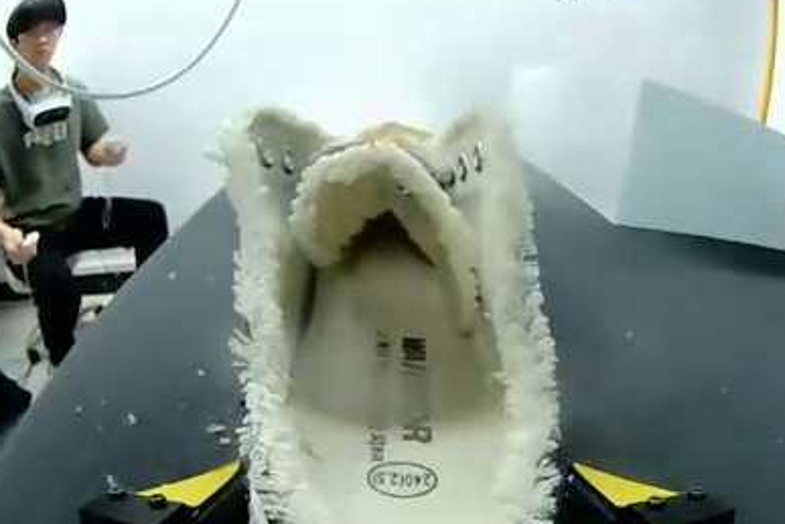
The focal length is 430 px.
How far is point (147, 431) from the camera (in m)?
0.13
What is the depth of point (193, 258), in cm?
25.7
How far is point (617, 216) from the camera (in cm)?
35.9
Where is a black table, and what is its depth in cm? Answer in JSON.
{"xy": [712, 370], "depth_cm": 18.2}
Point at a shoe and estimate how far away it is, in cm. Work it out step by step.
Location: (518, 348)
Edge pixels: (242, 388), (554, 368)
Span in the image = √((554 - 242)² + (388 - 368)²) = 313 px
True span ≈ 7.1 cm
Distance from the camera = focal length × true span / span in the image = 430 × 7.1 / 313 = 9.8 cm
